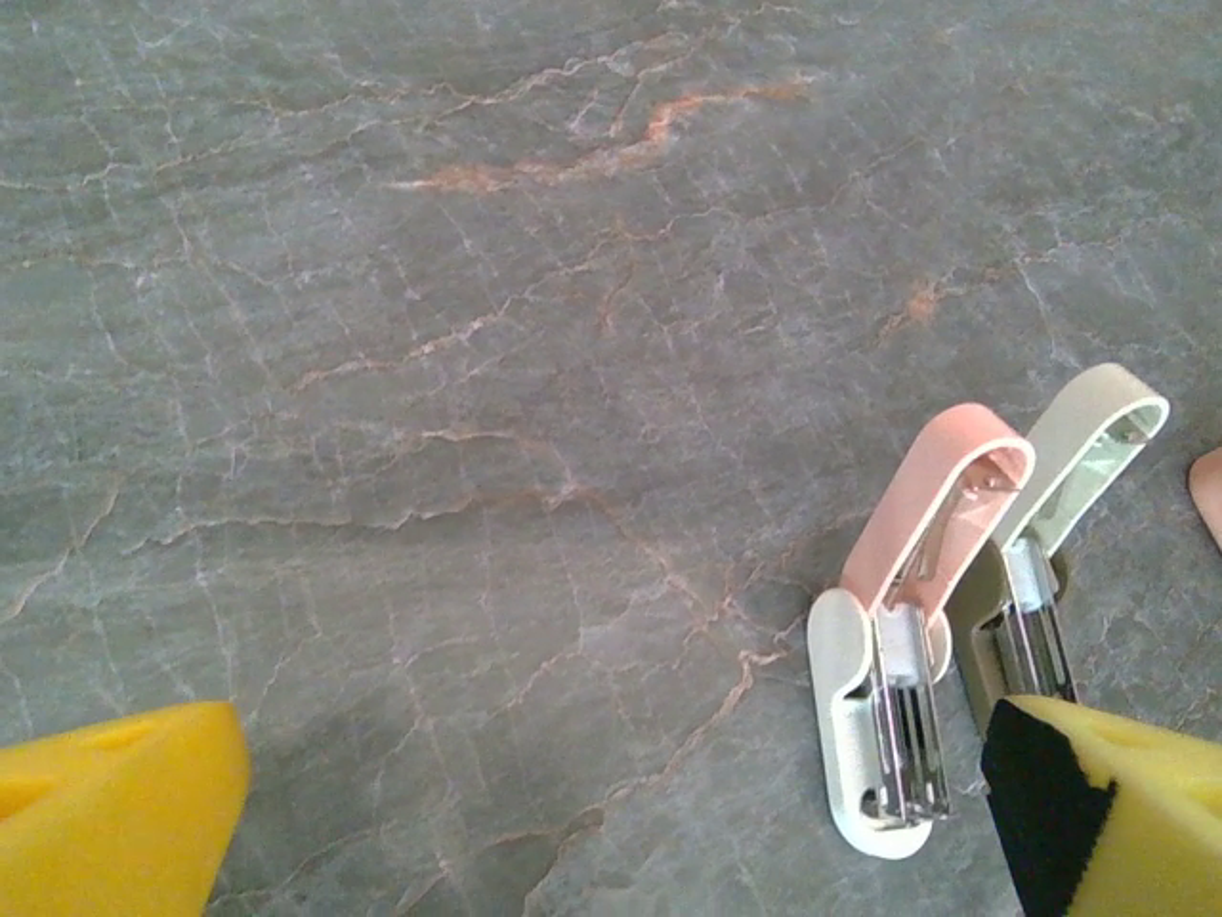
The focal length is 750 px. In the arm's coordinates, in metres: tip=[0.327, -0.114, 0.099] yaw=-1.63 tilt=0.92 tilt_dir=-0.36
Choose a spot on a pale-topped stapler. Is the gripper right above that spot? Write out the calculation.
Pale-topped stapler: pixel (875, 631)
Going straight down, the gripper lands at: (476, 760)
Offset right in the picture ≈ 0.093 m
Offset up in the picture ≈ 0.030 m
Picture right, in the arm's axes = (cos(yaw), sin(yaw)) = (cos(-1.63), sin(-1.63)) = (-0.059, -0.998)
Picture up, in the arm's axes = (-sin(yaw), cos(yaw)) = (0.998, -0.059)
Move = offset right * picture right + offset up * picture up = 0.093 * (-0.059, -0.998) + 0.030 * (0.998, -0.059) = (0.024, -0.095) m
New position = tip + move = (0.327, -0.114) + (0.024, -0.095) = (0.351, -0.209) m
Distance to move = sqrt(0.024^2 + (-0.095)^2) = 0.098 m
Lined up (within 0.02 m)? 0.098 >= 0.02, so no
